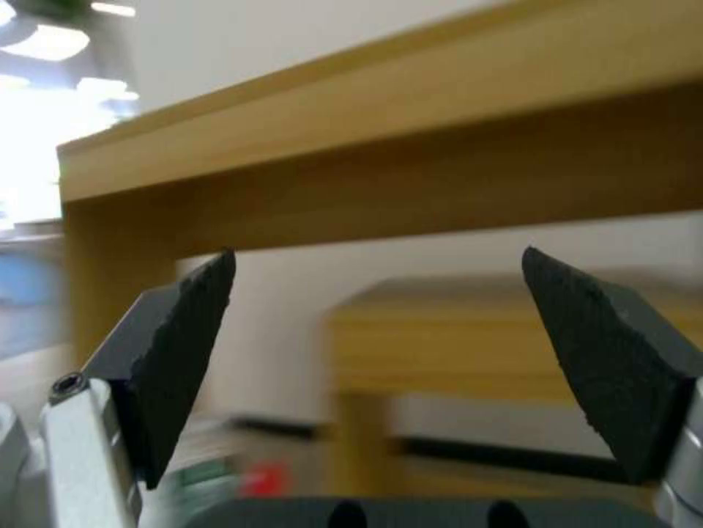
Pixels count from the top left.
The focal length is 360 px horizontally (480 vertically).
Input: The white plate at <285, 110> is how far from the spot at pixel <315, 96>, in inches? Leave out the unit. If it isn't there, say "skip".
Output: skip
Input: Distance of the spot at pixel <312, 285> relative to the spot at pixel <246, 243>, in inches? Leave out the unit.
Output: 14.4
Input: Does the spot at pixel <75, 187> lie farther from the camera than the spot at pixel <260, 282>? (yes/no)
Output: no
